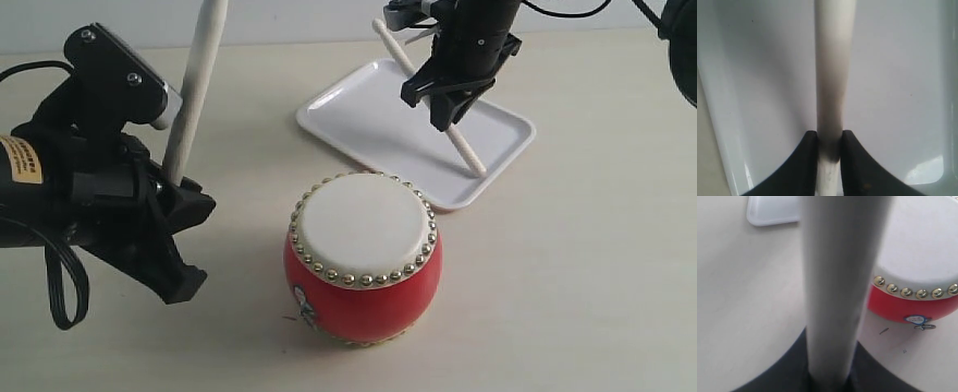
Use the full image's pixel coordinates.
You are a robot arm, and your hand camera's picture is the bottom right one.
In camera coordinates, the tray located at (771, 212) has a depth of 14.2 inches.
Of the point at (709, 360) and the point at (853, 368), the one nearer the lens is the point at (853, 368).
Looking through the camera, the point at (768, 362) is about 10.2 inches away.
Measured in 3D, the distance from the tray located at (771, 212) to the point at (928, 366) is 13.2 inches.
A string stretched from the point at (768, 362) to the point at (744, 326) would measure 2.5 inches.
